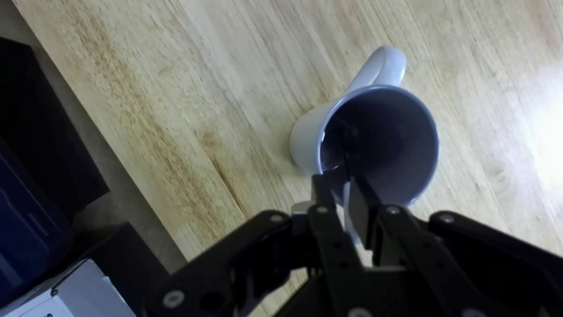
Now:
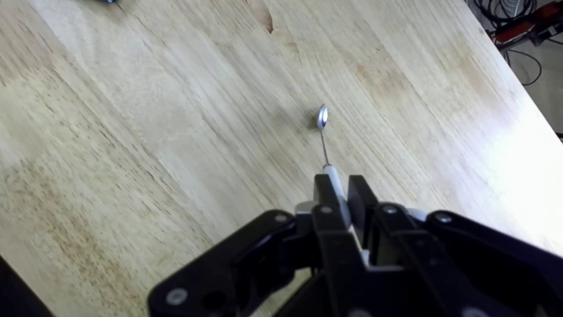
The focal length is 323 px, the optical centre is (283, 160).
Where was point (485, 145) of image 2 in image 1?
[505, 35]
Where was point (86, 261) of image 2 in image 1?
[101, 57]
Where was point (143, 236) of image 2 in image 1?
[148, 47]
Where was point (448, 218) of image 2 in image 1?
on the gripper
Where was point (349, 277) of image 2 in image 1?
on the gripper
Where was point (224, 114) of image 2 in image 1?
out of view
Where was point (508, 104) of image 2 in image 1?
out of view
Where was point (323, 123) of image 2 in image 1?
out of view
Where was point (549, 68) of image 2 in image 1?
out of view
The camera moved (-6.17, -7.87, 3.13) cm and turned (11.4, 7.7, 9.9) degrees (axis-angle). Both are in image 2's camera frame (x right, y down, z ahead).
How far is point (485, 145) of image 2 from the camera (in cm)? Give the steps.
Match in image 1: (505, 35)
Lens distortion: small
With the camera's turn undone = (505, 35) rotated by (-11.4, -7.7, -9.9) degrees = (420, 83)
Disparity in x = 420 - 485 = -65 px
Pixels from centre = 420 - 283 = 137 px
Depth = (focal length * move right - pixels from centre * move ahead) / disparity = (323 * (-6.17) - 137 * 3.13) / (-65) = (-1992.91 - 428.81) / (-65) = -2421.72 / (-65) = 37.3 cm
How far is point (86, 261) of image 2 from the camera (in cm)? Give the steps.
Match in image 1: (101, 57)
Lens distortion: small
With the camera's turn undone = (101, 57) rotated by (-11.4, -7.7, -9.9) degrees = (36, 156)
Disparity in y = 156 - 261 = -105 px
Pixels from centre = 156 - 160 = -4 px
Depth = (focal length * move down - pixels from centre * move ahead) / disparity = (323 * (-7.87) - (-4) * 3.13) / (-105) = (-2542.01 - (-12.52)) / (-105) = -2529.49 / (-105) = 24.1 cm
